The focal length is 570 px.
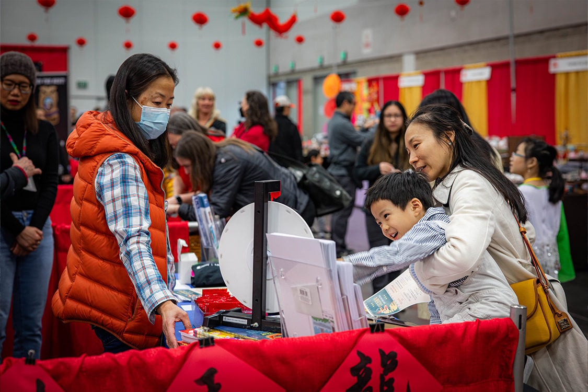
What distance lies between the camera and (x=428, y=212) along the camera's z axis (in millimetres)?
1468

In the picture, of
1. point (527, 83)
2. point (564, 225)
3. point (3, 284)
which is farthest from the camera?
point (527, 83)

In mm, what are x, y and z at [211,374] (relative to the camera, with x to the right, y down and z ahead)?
(-165, 356, 1128)

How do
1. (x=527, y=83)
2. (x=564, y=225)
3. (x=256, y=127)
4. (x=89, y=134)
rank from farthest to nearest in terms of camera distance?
1. (x=527, y=83)
2. (x=256, y=127)
3. (x=564, y=225)
4. (x=89, y=134)

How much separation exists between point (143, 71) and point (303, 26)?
1455cm

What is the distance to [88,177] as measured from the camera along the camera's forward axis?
1476mm

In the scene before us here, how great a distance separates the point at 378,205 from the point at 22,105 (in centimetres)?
178

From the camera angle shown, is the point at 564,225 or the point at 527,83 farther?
the point at 527,83

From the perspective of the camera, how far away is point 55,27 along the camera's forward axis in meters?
14.7

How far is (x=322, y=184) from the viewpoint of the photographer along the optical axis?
3.63m

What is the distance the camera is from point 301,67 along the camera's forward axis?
1564 cm

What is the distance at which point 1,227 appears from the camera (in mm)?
2414

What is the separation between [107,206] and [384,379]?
0.79m

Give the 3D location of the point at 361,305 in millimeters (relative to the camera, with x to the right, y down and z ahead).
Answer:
(148, 240, 1239)

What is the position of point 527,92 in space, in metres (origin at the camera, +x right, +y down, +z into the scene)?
(3.96, -1.76, 9.62)

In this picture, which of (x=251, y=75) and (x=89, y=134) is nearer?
(x=89, y=134)

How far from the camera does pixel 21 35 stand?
47.2 ft

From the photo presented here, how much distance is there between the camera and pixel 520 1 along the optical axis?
31.1 ft

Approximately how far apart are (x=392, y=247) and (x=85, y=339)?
2.00 m

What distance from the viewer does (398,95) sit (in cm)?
1201

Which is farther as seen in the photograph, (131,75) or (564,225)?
(564,225)

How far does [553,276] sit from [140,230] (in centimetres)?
296

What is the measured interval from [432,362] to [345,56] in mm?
13134
